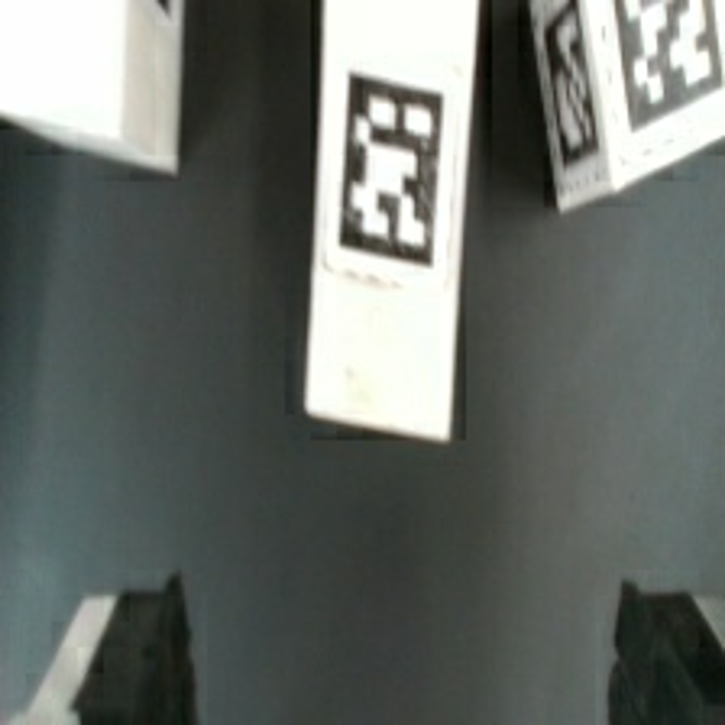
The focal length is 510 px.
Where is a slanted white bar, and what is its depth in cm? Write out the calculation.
Position in the image: (396, 72)
Endpoints: (317, 213), (460, 220)
Size in the image = √((460 - 317)² + (220 - 213)²) = 143 px
Physical size ≈ 2.9 cm
Depth = focal length × physical size / size in the image = 510 × 2.9 / 143 = 10.3 cm
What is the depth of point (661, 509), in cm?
13.8
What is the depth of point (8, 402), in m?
0.136
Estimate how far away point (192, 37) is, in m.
0.132
